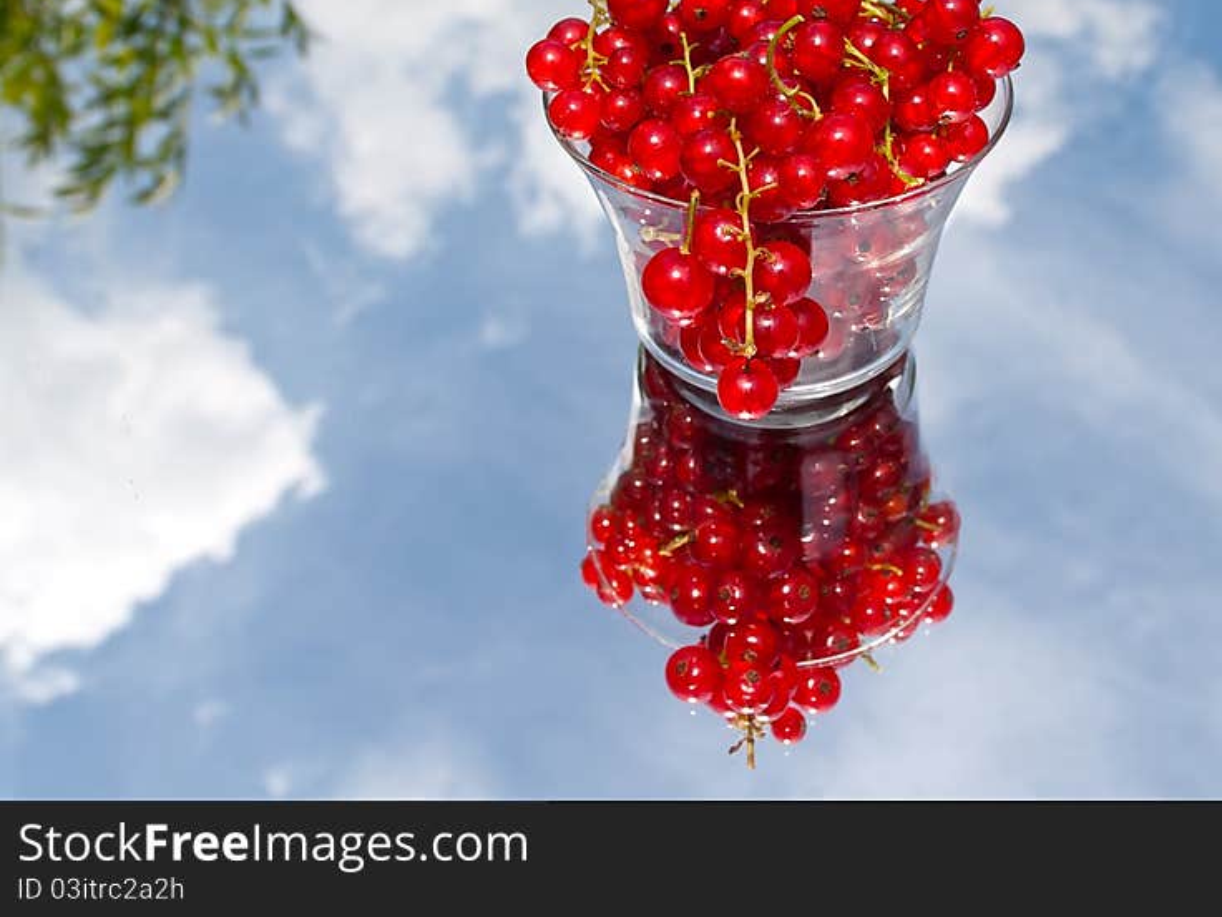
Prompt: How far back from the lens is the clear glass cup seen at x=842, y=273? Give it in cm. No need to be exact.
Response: 44 cm

